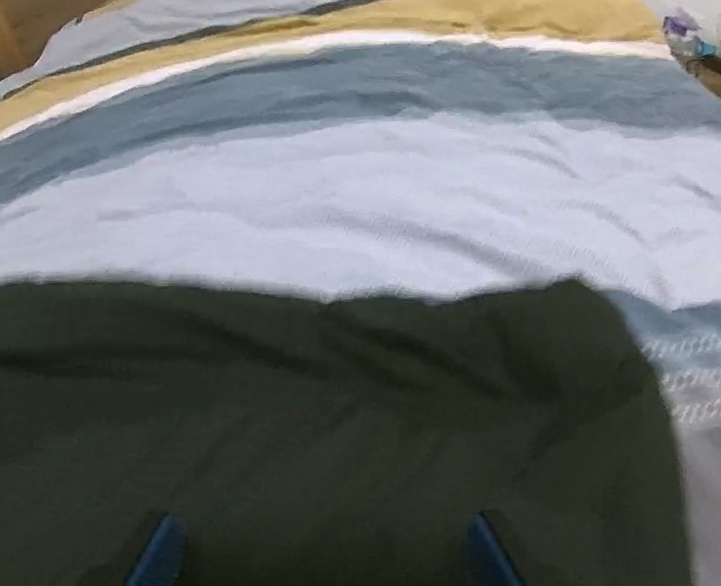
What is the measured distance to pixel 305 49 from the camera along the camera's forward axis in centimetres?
77.5

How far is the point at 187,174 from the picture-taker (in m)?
0.51

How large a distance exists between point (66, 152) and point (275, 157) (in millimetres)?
374

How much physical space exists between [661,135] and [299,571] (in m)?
0.61

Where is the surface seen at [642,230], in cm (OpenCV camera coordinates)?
(23.6, -6.1, 37.2)

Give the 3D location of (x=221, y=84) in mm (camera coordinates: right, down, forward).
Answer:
(-204, -328, 702)

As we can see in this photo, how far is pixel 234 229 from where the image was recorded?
426mm

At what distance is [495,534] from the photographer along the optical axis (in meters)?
0.09

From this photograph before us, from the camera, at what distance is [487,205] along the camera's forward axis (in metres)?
0.40

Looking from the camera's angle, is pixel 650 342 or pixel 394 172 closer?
pixel 650 342

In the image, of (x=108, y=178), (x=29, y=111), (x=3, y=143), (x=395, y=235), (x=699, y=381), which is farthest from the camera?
(x=29, y=111)

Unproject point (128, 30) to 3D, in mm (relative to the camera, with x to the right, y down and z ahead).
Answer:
(-497, -620, 934)

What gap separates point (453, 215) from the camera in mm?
397

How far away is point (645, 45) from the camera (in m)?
0.74

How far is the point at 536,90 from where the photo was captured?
0.59m

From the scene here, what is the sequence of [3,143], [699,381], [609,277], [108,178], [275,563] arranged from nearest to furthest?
[275,563] → [699,381] → [609,277] → [108,178] → [3,143]

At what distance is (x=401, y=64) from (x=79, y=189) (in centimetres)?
46.7

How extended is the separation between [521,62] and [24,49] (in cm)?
139.3

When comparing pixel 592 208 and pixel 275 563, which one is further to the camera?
pixel 592 208

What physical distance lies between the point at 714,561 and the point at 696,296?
0.20 m

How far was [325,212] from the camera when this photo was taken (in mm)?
422

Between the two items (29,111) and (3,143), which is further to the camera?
(29,111)

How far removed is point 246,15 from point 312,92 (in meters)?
0.45
